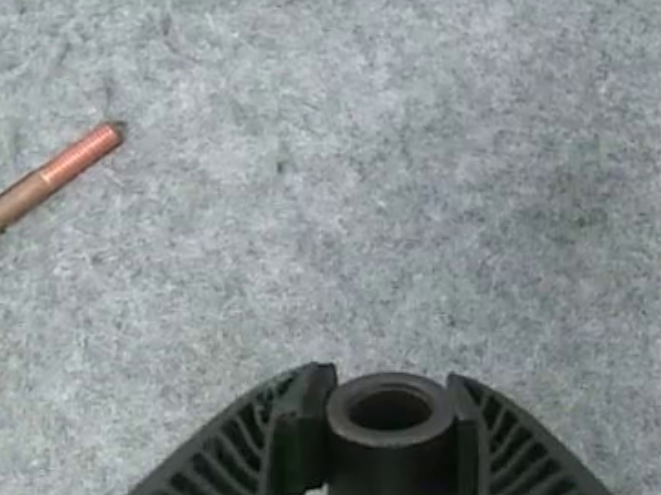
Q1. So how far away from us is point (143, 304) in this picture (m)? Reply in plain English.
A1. The range from the camera to point (143, 304) is 0.293m.

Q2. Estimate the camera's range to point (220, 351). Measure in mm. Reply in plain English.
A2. The distance from the camera to point (220, 351) is 285mm.

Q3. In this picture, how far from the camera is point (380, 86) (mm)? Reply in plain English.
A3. The camera sees point (380, 86) at a depth of 303mm.

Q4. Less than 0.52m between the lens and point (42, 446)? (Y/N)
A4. Y.

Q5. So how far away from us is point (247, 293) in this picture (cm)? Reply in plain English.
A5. In this image, the depth of point (247, 293) is roughly 28.9cm.

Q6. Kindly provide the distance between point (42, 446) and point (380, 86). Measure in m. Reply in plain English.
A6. In the real scene, point (42, 446) and point (380, 86) are separated by 0.168m, point to point.

